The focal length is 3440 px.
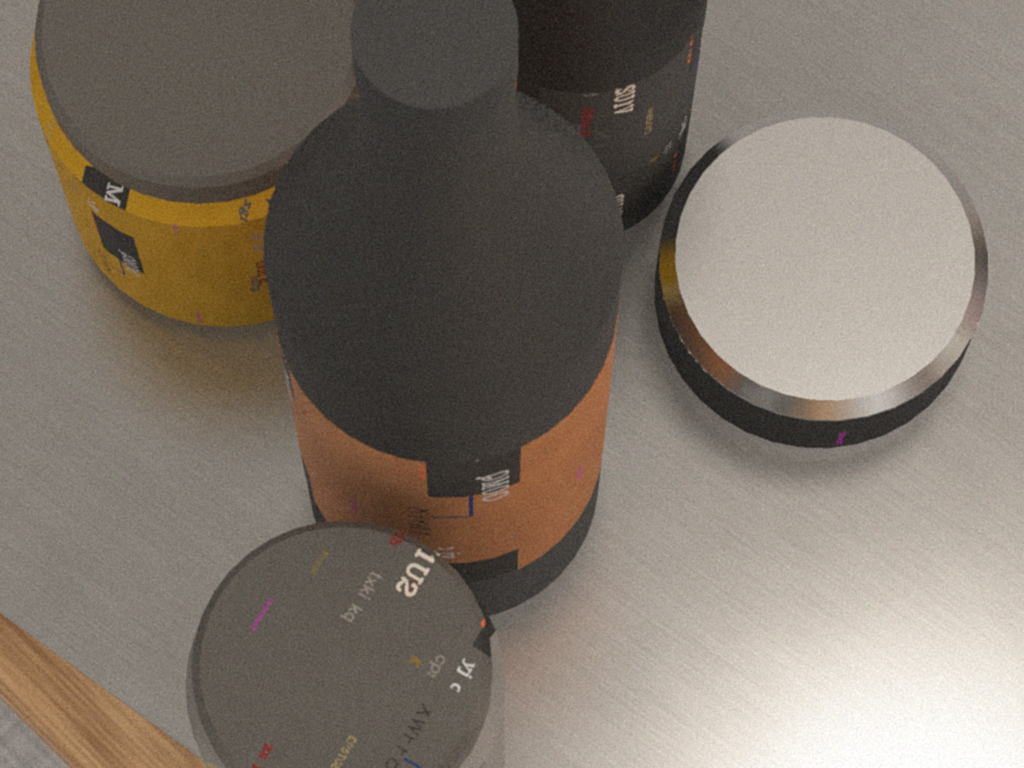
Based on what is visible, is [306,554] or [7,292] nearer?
[306,554]

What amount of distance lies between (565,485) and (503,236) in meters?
0.14

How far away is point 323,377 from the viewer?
718 millimetres

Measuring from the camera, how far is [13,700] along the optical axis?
886mm

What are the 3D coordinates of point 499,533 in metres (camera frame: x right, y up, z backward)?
(-0.003, -0.035, -0.812)

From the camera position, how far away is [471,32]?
613 millimetres

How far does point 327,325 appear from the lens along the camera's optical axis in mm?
705

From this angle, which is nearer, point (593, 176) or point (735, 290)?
point (593, 176)

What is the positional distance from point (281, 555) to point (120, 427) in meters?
0.16

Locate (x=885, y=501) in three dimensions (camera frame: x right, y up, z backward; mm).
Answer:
(98, -31, -900)

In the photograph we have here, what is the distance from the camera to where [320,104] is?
82.0 cm

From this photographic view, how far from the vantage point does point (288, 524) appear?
2.945 ft

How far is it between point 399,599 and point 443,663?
0.02 m

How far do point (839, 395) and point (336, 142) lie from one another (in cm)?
22.0

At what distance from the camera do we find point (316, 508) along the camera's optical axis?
86.5cm

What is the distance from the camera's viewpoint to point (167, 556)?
895mm
